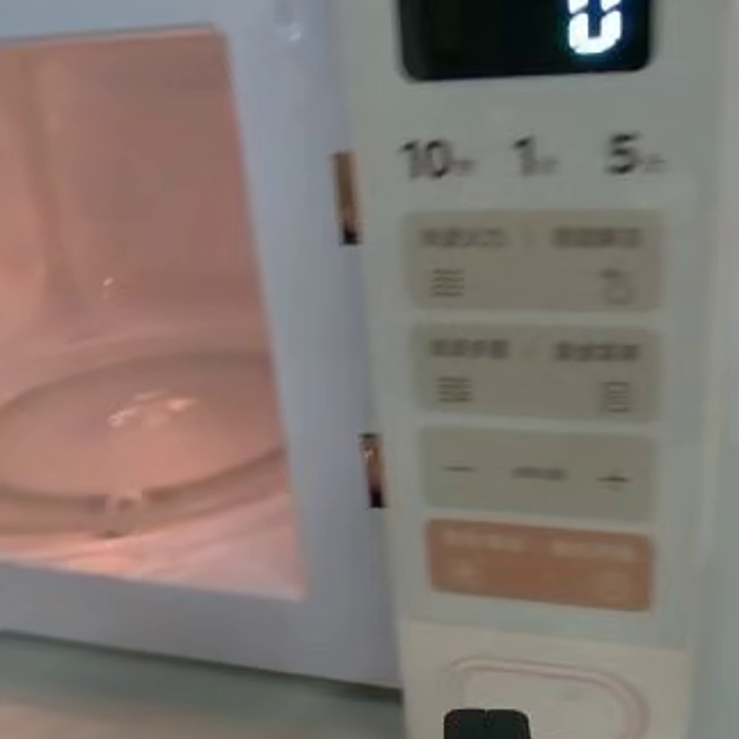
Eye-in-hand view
Along whichever side is longest, how long is the orange key in centimeters? Just the number.
=> 5.8
Depth to the orange key, please. Use centimeters. Just the number.
=> 23.1
